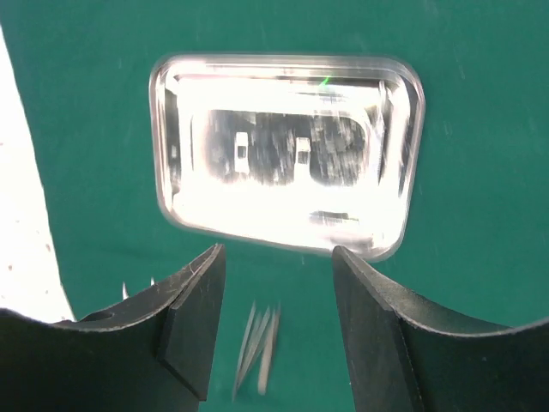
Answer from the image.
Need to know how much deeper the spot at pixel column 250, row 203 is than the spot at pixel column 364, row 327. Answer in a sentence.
The range offset of the spot at pixel column 250, row 203 beyond the spot at pixel column 364, row 327 is 9.4 inches.

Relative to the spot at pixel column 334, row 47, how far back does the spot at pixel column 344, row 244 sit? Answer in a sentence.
Along the depth axis, the spot at pixel column 344, row 244 lies beyond the spot at pixel column 334, row 47 by 1.9 inches.

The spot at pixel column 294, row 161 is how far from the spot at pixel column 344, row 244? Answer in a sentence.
The straight-line distance between the spot at pixel column 344, row 244 and the spot at pixel column 294, row 161 is 3.5 inches.

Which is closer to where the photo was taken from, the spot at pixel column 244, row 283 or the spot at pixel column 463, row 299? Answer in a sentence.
Comparing the spot at pixel column 244, row 283 with the spot at pixel column 463, row 299, the nearer to the camera is the spot at pixel column 463, row 299.

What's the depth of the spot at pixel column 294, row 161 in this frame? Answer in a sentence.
The range from the camera to the spot at pixel column 294, row 161 is 12.0 inches.

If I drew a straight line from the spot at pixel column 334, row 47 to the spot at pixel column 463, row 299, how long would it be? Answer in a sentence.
The segment joining the spot at pixel column 334, row 47 and the spot at pixel column 463, row 299 has a length of 9.5 inches.

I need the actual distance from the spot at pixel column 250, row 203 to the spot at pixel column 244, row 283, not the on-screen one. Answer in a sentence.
The distance of the spot at pixel column 250, row 203 from the spot at pixel column 244, row 283 is about 3.6 inches.

